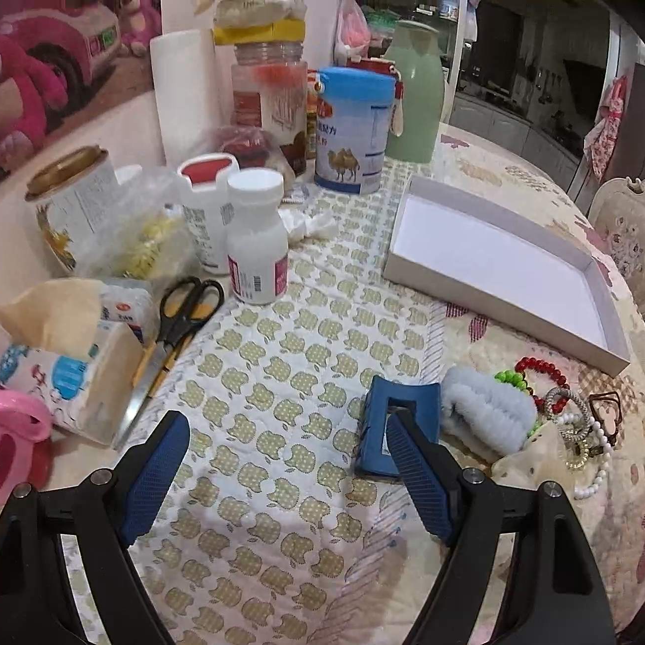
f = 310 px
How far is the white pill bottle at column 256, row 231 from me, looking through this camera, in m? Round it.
approx. 0.21 m
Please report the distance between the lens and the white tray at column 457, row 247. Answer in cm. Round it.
approx. 32 cm
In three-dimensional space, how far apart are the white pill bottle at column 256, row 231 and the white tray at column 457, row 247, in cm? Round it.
approx. 25 cm
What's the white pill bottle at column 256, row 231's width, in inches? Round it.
approx. 2 in
